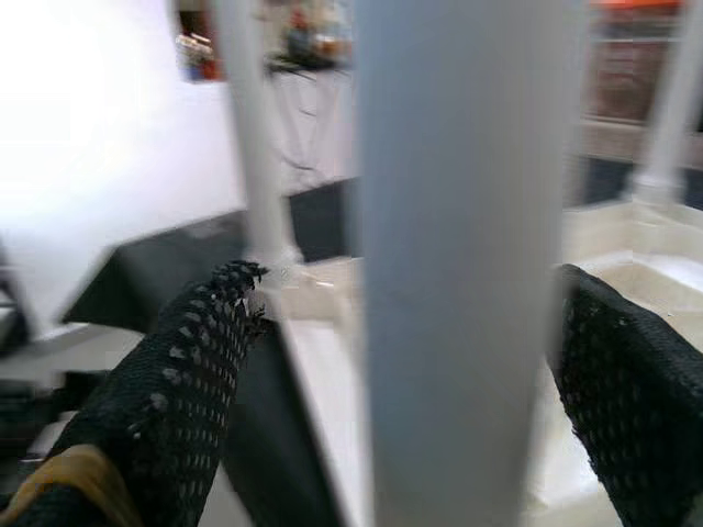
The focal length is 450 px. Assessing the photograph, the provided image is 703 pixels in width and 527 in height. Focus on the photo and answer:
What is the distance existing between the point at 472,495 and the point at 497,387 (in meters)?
0.021

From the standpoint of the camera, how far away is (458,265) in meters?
0.062

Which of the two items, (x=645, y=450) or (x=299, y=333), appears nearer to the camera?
(x=645, y=450)

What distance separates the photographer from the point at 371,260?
67 millimetres

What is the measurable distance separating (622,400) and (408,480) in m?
0.037

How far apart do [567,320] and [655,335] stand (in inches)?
0.57

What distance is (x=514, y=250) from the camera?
6.1cm

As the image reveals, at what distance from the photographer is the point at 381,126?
0.061 m

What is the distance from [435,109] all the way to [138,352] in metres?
0.056

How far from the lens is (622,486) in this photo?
68 mm

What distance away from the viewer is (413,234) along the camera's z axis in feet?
0.204

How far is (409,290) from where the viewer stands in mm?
65

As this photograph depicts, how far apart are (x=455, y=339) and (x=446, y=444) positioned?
0.062 ft

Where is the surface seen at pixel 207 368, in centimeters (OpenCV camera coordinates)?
(-2.4, 1.8, 7.2)

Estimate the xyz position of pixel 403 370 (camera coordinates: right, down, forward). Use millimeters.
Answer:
(8, 17, 69)

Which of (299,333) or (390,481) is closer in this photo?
(390,481)

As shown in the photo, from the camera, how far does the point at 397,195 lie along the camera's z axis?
6.2 cm

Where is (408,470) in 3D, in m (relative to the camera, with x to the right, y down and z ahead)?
(0.009, 0.036, 0.075)

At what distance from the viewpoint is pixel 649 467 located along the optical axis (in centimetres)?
6.3
